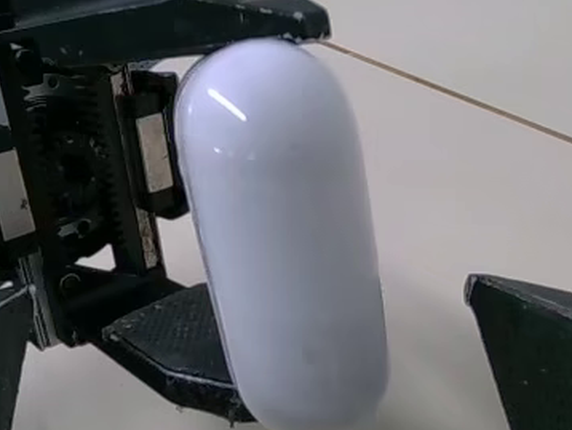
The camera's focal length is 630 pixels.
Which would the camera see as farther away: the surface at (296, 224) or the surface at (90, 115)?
The surface at (90, 115)
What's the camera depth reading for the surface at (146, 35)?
About 3.7 inches
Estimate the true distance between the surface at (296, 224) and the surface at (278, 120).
About 0.5 inches
